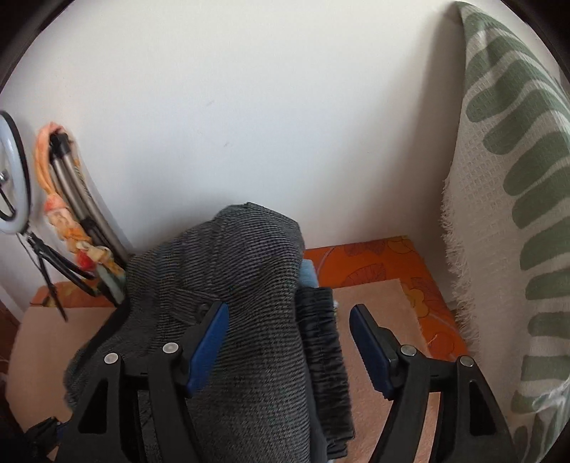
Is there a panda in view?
no
